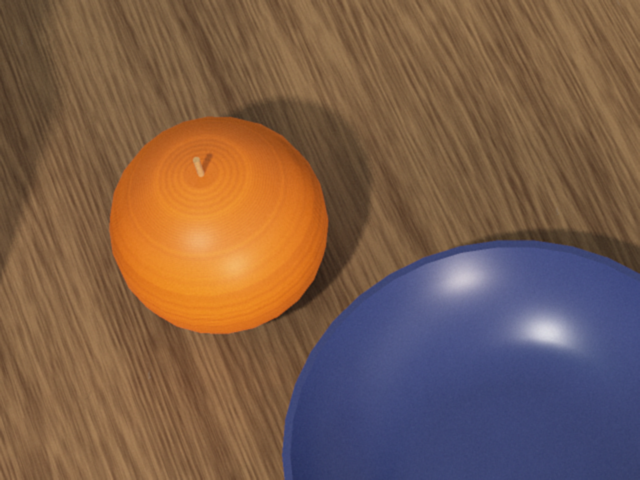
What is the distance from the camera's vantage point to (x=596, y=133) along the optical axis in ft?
3.021

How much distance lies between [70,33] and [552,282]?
25.0 cm

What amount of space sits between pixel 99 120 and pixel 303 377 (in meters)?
0.171

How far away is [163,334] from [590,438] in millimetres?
175

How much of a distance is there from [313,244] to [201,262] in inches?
1.82

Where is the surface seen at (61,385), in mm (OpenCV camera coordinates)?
(-102, 57, 897)

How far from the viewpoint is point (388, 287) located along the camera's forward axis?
0.863m

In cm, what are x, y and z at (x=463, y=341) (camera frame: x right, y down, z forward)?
(5.5, 3.9, 87.3)

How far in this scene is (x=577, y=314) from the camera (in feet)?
2.838

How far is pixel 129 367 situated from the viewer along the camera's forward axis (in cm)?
89.7

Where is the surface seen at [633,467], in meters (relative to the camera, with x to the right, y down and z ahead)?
(0.116, 0.084, 0.844)

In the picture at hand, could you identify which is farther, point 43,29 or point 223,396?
point 43,29

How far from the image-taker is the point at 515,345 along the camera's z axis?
87.2cm

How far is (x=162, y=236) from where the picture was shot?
842 mm

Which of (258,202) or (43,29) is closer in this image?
(258,202)

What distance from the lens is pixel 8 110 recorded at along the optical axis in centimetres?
96.5

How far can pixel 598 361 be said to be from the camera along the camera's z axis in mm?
863

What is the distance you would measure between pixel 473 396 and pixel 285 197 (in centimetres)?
10.6

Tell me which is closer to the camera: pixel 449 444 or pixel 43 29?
pixel 449 444

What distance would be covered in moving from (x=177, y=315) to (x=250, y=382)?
0.047m

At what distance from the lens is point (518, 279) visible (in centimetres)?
86.8
